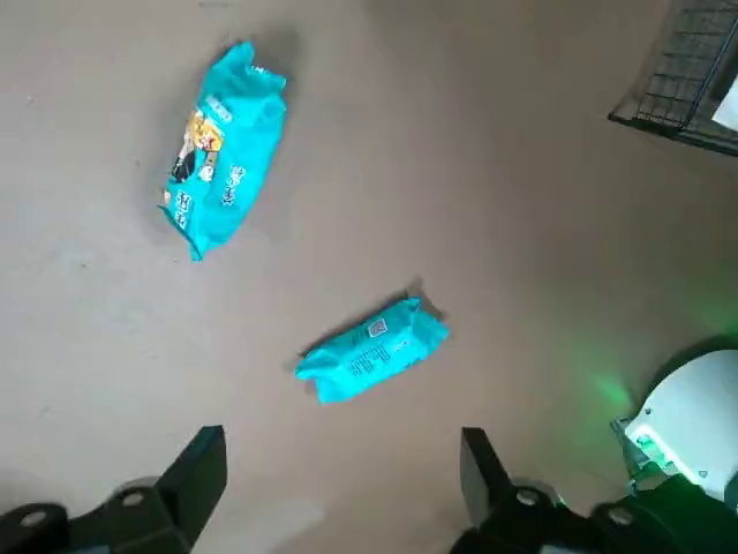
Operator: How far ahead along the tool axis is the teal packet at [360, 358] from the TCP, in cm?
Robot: 20.7 centimetres along the approach axis.
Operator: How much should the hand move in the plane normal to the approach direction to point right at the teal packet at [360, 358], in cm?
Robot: Move 0.1 centimetres to the left and 3.4 centimetres down.
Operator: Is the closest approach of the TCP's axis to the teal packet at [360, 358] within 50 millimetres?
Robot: Yes
